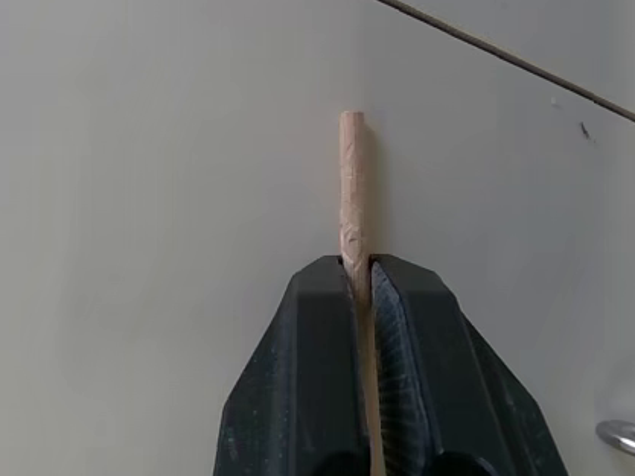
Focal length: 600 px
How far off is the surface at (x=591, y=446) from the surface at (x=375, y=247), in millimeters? 56
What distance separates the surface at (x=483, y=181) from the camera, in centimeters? 11.6
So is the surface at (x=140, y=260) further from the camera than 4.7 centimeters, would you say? yes
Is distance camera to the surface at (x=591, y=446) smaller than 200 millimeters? yes
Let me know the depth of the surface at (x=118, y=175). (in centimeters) 10.4
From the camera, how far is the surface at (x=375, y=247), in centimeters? 11.1
